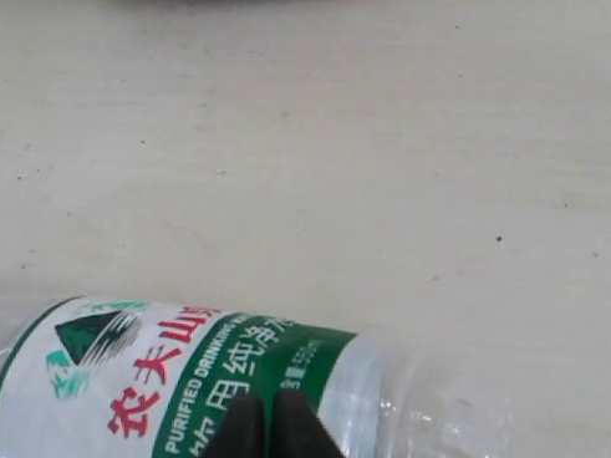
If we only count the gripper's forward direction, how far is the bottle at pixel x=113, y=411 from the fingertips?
0.018 meters
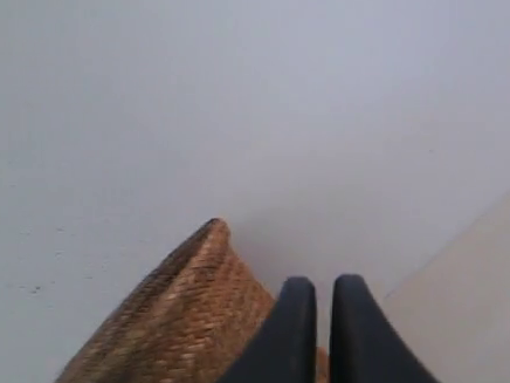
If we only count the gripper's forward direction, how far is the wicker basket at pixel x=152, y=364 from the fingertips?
0.257 meters
